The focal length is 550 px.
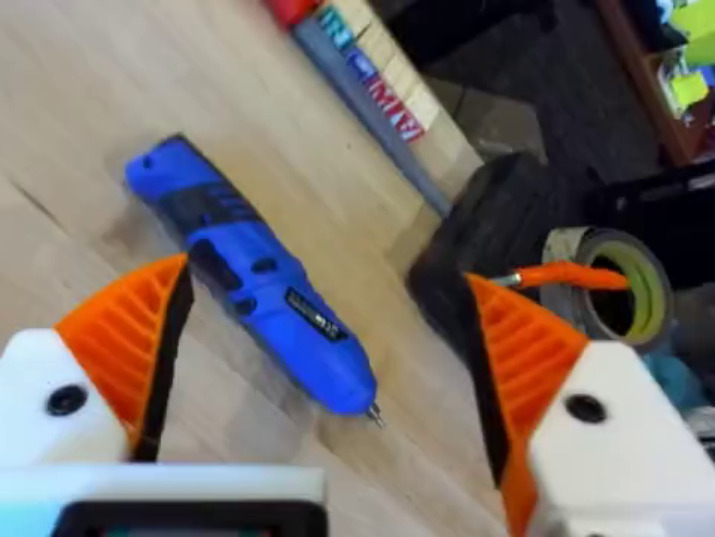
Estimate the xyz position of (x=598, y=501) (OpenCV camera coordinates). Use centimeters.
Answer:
(5.3, 5.2, 12.6)

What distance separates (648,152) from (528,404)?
11.282 feet

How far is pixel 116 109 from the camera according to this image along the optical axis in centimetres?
30.7

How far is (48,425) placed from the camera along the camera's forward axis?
13.9 centimetres

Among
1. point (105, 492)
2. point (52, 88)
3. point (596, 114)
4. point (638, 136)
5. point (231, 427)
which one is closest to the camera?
point (105, 492)

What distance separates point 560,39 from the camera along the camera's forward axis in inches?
106.10

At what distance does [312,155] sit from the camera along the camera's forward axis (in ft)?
1.312

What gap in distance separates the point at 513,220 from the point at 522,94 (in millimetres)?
2127

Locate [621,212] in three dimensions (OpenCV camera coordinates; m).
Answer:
(1.175, -0.251, 2.528)

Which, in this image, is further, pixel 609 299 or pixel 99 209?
pixel 609 299

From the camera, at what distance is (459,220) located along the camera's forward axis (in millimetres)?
454

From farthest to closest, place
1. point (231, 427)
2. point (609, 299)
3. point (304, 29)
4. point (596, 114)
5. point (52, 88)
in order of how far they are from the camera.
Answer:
point (596, 114)
point (609, 299)
point (304, 29)
point (231, 427)
point (52, 88)

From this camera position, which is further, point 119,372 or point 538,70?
point 538,70

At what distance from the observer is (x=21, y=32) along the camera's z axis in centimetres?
27.7

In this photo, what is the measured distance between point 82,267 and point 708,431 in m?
0.550

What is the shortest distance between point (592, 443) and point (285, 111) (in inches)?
12.44

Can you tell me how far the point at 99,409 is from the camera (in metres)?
0.144

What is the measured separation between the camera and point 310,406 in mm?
365

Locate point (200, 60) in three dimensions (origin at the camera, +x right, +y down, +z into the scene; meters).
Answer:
(-0.103, -0.136, 0.348)

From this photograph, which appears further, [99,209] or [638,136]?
[638,136]

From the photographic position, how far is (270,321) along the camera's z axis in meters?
0.313

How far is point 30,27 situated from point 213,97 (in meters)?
0.110

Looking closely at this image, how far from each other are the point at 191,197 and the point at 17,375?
0.160 meters
